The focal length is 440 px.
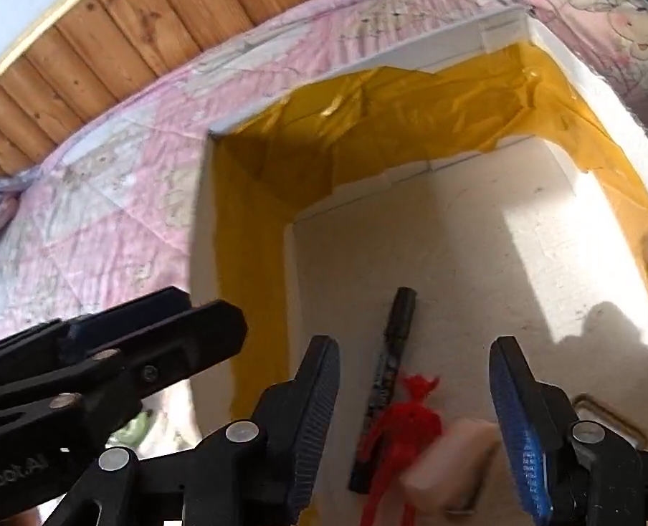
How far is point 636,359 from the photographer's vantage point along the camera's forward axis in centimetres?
20.3

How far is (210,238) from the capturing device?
0.809 feet

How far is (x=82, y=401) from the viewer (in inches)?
3.31

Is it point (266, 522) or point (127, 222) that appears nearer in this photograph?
point (266, 522)

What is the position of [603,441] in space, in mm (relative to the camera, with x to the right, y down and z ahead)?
(54, 37, 70)

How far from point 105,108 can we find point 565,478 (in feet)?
2.599

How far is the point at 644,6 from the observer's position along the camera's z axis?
0.281 m

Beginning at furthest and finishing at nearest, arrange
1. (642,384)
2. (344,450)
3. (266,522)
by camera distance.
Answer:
(344,450) → (642,384) → (266,522)

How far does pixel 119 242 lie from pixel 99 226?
0.073m

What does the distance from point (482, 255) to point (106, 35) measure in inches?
24.39

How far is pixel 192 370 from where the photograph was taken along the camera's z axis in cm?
12.4

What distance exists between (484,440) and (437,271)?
0.386 feet

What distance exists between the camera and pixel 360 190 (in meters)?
0.339

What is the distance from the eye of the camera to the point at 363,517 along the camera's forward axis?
0.229 meters

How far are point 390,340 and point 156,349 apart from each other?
7.19 inches

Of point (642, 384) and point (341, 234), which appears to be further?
point (341, 234)

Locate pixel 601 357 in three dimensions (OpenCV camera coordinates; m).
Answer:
(0.157, 0.058, 0.215)

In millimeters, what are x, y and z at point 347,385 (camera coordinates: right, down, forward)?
(13, 80, 281)

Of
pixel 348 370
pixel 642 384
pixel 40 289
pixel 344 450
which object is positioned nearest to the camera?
pixel 642 384

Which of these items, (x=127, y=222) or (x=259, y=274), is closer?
(x=259, y=274)

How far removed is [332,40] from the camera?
49.4 centimetres

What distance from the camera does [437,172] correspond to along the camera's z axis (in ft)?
1.076

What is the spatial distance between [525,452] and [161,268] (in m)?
0.401
